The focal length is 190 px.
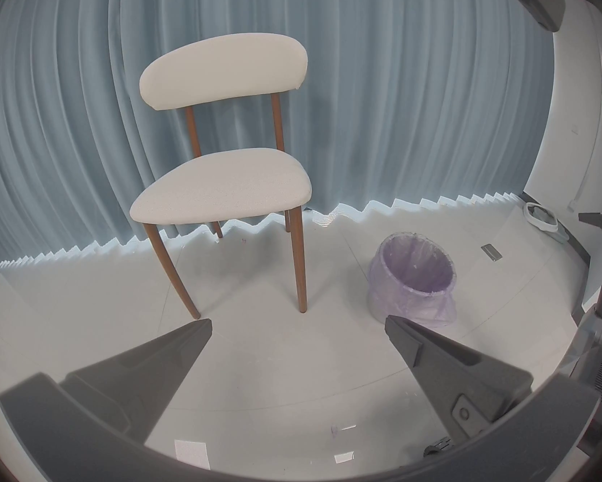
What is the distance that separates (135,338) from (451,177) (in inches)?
74.72

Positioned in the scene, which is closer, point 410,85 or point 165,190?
point 165,190

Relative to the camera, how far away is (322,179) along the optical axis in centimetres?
86.8

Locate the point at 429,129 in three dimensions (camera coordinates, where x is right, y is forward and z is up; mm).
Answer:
(681, 771, 572)

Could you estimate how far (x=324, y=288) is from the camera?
0.708 meters

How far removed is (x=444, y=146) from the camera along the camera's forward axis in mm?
846

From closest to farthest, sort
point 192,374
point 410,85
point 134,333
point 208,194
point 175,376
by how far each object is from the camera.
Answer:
1. point 175,376
2. point 208,194
3. point 192,374
4. point 134,333
5. point 410,85

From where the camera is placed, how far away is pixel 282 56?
369 mm

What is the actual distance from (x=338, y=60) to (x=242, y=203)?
2.099 ft

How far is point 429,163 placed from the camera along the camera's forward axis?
88.1cm

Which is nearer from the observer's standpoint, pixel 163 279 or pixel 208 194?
pixel 208 194

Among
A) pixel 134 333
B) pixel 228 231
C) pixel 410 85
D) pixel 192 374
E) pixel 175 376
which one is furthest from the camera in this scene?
pixel 228 231

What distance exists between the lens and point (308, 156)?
0.834 meters

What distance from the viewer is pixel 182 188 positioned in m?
0.397

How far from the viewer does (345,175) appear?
94.6 cm

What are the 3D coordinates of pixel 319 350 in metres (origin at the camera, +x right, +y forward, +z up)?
(0.060, 0.539, -0.342)

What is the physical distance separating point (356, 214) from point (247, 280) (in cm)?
70.4

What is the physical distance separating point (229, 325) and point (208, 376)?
0.613 ft

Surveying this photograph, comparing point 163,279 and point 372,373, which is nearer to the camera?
point 372,373

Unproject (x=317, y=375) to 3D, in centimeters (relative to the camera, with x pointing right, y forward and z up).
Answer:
(5.0, 48.4, -39.2)

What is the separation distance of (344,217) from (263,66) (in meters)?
0.818

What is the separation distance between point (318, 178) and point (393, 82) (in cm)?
59.5

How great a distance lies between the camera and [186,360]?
6.9cm
